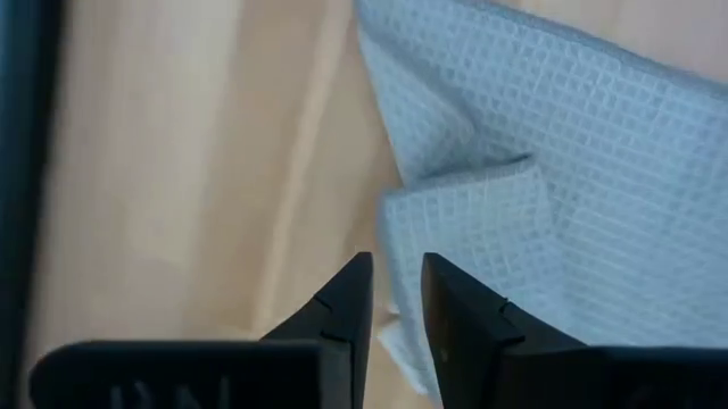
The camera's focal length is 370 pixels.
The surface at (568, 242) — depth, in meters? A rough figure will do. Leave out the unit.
0.19

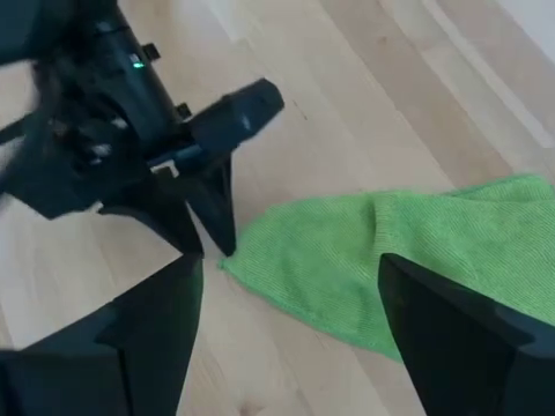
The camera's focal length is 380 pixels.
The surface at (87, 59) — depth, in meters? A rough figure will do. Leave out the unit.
0.19

